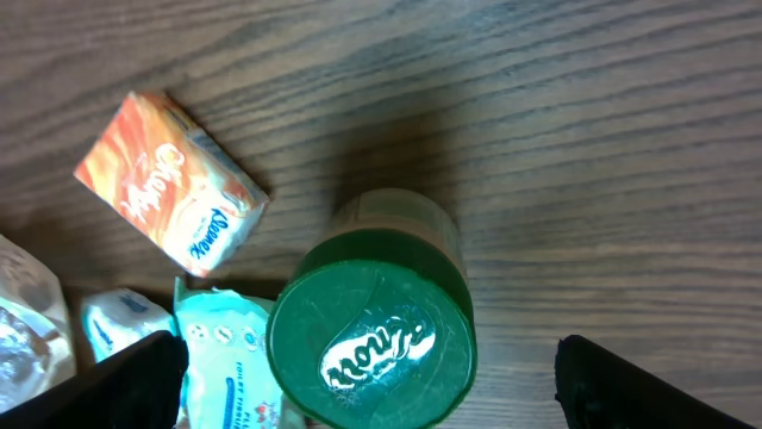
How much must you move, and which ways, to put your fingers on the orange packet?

Left 9.6 centimetres, then up 2.0 centimetres, then forward 8.7 centimetres.

